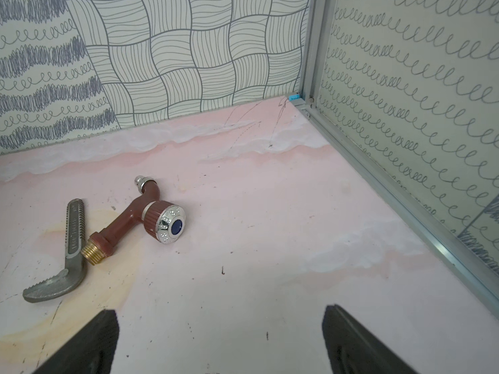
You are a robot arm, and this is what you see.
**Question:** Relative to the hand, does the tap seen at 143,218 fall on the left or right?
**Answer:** Going by the photo, left.

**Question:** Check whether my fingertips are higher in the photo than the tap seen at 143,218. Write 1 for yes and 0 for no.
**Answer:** 0.

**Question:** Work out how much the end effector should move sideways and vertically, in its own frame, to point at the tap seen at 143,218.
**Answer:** Go 7.8 cm left and 3.8 cm down.

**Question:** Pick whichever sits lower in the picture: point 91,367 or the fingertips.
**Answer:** In the picture, point 91,367 appears lower than the fingertips.

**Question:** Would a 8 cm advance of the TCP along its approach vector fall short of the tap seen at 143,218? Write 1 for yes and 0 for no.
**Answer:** 1

